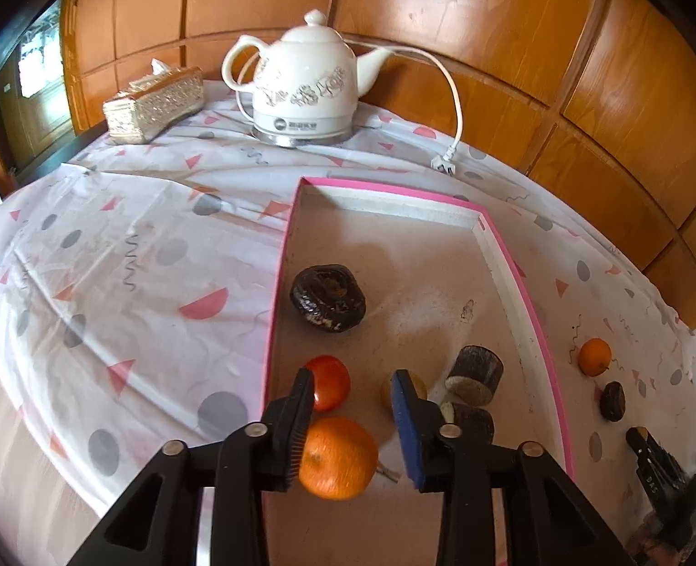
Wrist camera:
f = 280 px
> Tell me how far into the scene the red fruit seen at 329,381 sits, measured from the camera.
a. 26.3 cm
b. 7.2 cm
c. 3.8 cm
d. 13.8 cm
d
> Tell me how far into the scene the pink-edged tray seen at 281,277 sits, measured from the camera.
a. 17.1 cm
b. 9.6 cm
a
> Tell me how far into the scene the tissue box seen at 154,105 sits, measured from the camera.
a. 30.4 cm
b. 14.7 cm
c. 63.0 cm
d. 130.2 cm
a
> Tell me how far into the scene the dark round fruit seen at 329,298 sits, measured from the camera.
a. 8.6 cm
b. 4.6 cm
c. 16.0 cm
c
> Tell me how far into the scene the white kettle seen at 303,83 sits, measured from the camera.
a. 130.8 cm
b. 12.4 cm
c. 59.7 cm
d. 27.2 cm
d
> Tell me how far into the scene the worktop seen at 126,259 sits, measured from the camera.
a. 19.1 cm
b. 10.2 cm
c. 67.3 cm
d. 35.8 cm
a
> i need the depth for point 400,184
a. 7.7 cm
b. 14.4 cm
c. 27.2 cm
c
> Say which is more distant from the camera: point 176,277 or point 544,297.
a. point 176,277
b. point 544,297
b
